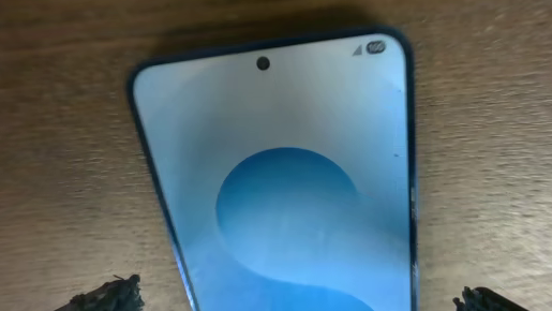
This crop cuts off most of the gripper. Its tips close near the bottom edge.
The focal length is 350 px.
Question: Gripper needs to face the phone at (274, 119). What's the shift across and up/down? A rough figure will do. Write numbers in words.
Answer: left zero inches; up two inches

